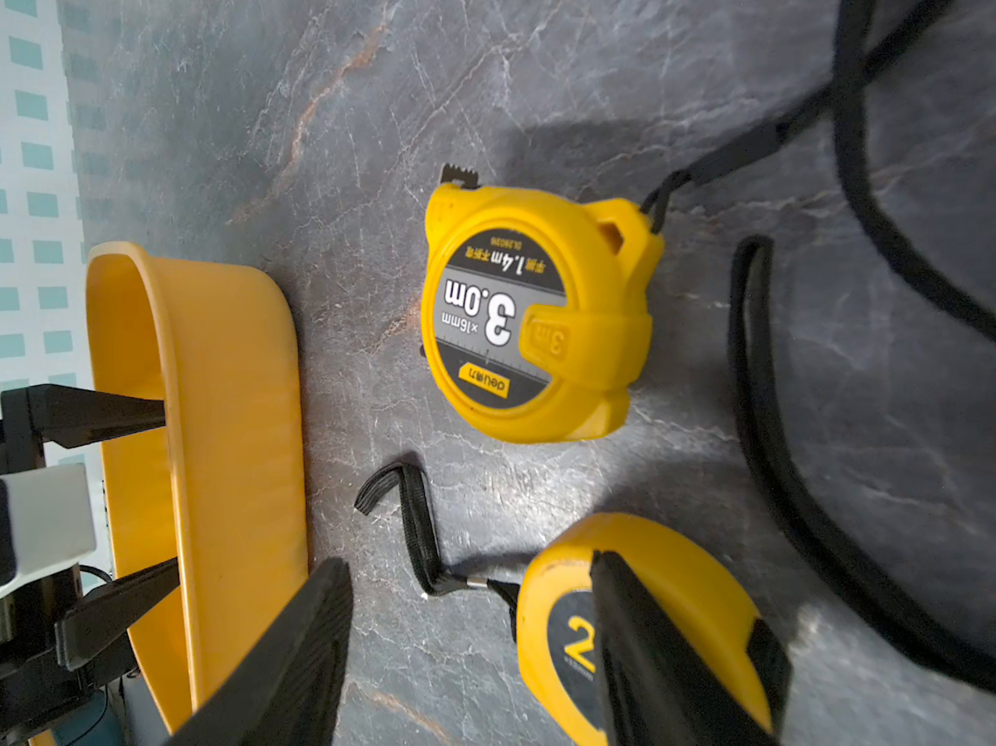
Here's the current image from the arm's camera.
From the image, the width of the tape measure @ x=535, y=319 is estimated at 59 millimeters.
